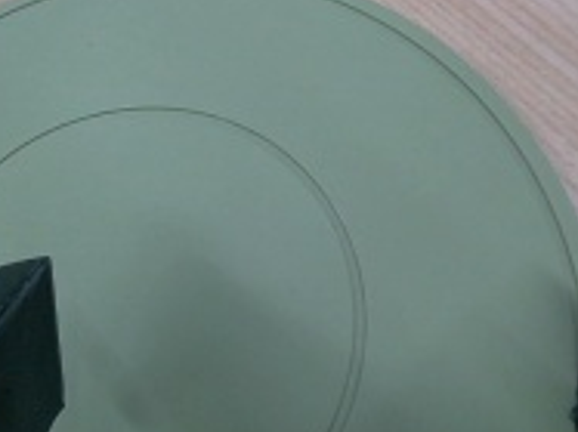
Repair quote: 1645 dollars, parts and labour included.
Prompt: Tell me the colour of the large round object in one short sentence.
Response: It is a muted green.

Prompt: Let me know the depth of the top plate located at <199, 158>.
Response: It's roughly 0.112 meters from the lens.

Prompt: Is the spot at <394, 325> or is the spot at <369, 208> the farther one from the camera?
Response: The spot at <369, 208>.

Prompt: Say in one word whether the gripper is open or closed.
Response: Open

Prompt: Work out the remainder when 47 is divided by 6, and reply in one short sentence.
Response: The remainder is 5.

Prompt: Can you estimate how far the top plate located at <199, 158> is from the spot at <177, 411>?
Response: Straight line: 0.041 meters.

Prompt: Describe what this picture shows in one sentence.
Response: A flat, round item with thin curved lines on it lies on a wood-grain surface, with a dark angular shape at the left edge.

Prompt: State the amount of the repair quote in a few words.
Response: 1645 dollars

Prompt: Between the spot at <1, 415> and the spot at <177, 411>, which is further from where the shot was taken?
Response: The spot at <177, 411> is further away.

